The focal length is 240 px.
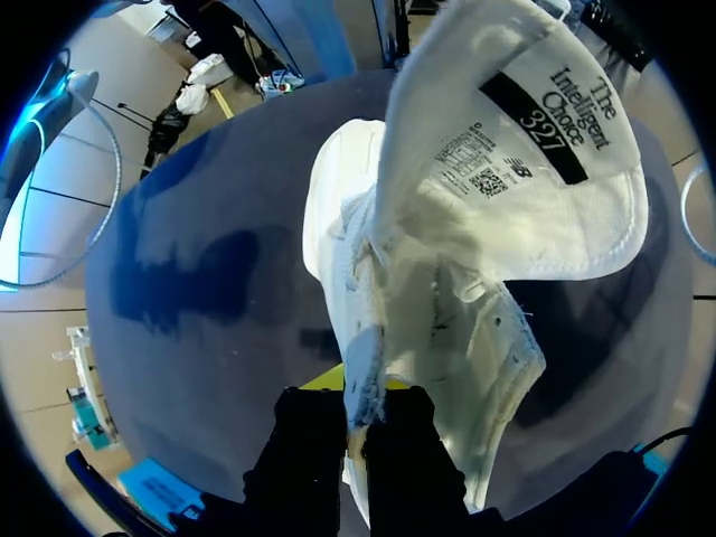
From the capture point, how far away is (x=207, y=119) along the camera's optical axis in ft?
4.212

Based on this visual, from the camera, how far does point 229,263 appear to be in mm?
227

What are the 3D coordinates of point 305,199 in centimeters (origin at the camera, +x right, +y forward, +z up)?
(-4.7, 21.2, 7.0)

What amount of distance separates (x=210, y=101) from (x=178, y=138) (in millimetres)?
420

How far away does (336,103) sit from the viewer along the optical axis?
0.213 m

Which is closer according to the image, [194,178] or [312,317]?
[312,317]

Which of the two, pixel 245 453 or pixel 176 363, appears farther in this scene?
pixel 176 363

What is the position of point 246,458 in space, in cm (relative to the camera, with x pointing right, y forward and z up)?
(-14.4, 21.7, -24.4)

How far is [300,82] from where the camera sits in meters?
0.669

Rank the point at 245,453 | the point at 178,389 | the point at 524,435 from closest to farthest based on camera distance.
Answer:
the point at 524,435
the point at 245,453
the point at 178,389

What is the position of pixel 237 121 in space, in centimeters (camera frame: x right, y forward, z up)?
(-15.8, 24.0, 20.5)

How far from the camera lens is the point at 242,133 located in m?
0.236

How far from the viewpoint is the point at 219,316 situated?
0.747 feet

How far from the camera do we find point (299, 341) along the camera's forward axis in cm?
20.7

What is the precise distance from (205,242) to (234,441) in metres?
0.257

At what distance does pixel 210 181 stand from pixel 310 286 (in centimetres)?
19.4

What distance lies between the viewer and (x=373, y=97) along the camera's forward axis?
0.205 meters

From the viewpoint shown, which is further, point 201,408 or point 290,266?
point 201,408

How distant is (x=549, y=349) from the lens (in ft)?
0.526

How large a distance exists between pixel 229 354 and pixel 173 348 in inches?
4.63

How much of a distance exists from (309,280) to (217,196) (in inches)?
6.30

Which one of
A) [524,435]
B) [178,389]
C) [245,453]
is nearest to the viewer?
[524,435]

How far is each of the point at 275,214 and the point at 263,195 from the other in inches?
1.13
